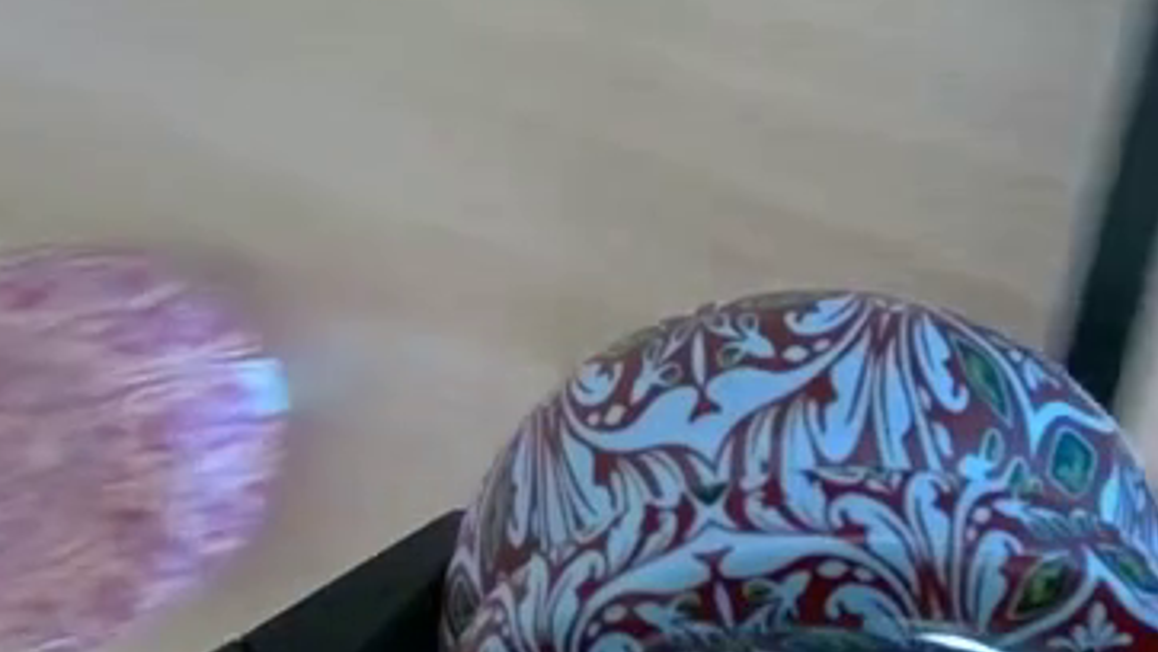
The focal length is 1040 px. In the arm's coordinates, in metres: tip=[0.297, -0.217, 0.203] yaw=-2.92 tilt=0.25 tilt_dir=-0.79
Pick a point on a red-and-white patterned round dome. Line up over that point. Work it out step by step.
Red-and-white patterned round dome: at (823, 615)
Spot straight below the gripper: (805, 558)
Offset right in the image ≈ 0.002 m
Offset up in the image ≈ 0.010 m, after correcting for the viewing angle (in raw pixels, the point is below the landing spot)
Image right, in the arm's axes = (cos(yaw), sin(yaw)) = (cos(-2.92), sin(-2.92)) = (-0.976, -0.220)
Image up, in the arm's axes = (-sin(yaw), cos(yaw)) = (0.220, -0.976)
Move = offset right * image right + offset up * image up = 0.002 * (-0.976, -0.220) + 0.010 * (0.220, -0.976) = (0.000, -0.010) m
Goal = tip + move = (0.297, -0.217) + (0.000, -0.010) = (0.297, -0.227) m
Distance to move = sqrt(0.000^2 + (-0.010)^2) = 0.010 m
Lined up to begin with (within 0.02 m)? 0.010 < 0.02, so yes
